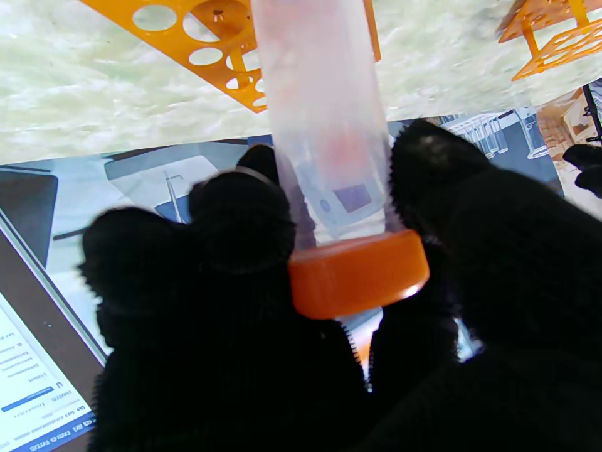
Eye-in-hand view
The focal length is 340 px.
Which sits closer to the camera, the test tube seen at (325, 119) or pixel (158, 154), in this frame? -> test tube seen at (325, 119)
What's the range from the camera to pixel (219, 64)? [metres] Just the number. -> 0.198
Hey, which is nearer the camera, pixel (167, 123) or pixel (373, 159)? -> pixel (373, 159)
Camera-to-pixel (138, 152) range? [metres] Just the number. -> 0.539
